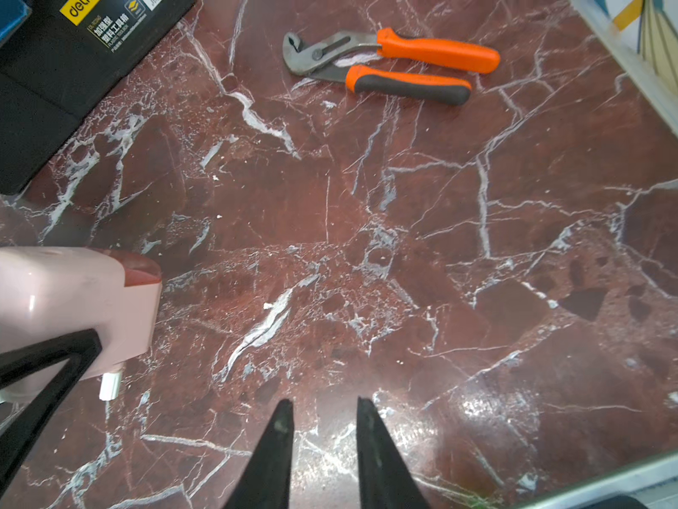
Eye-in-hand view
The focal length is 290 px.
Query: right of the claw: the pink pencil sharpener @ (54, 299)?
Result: Nope
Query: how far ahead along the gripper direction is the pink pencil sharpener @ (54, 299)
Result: 2.3 inches.
